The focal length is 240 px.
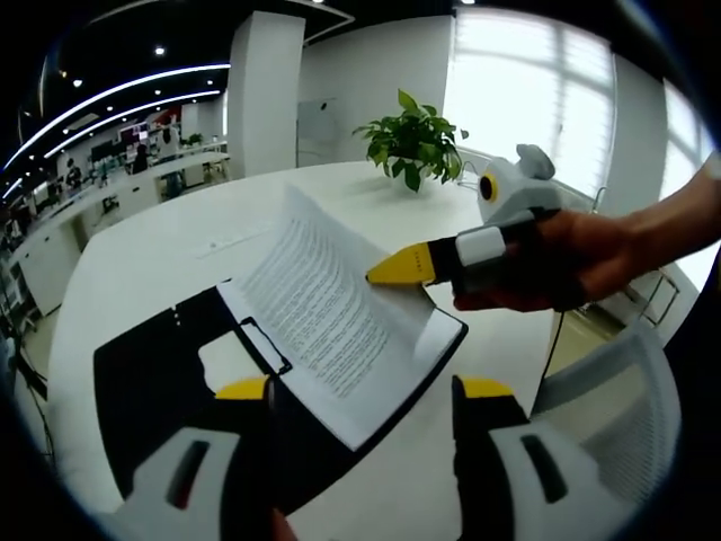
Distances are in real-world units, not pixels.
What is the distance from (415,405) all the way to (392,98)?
2.877 m

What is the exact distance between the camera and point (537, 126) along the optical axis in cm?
143.4

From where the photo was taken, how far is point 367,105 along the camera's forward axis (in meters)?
2.373

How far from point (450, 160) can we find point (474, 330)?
711 mm

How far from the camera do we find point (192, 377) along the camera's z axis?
0.197 meters

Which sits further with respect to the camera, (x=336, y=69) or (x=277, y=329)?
(x=336, y=69)

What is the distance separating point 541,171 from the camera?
14.7 centimetres

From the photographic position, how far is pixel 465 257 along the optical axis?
5.66 inches

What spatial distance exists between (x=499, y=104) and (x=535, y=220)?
7.857 ft

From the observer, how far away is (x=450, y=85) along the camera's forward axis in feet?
5.729

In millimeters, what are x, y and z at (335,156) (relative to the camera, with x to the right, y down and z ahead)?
(-391, -1578, 3009)

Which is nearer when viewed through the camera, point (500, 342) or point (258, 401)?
point (258, 401)

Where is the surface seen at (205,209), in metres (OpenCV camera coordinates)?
(-0.493, -0.191, 0.606)

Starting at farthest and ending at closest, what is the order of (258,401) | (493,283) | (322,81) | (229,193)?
(322,81) > (229,193) > (493,283) > (258,401)

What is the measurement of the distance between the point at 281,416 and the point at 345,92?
3328 millimetres

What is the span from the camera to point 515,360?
255 millimetres

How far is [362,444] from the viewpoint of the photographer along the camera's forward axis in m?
0.168

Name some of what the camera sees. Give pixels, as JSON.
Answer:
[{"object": "raised page", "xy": [317, 306]}]
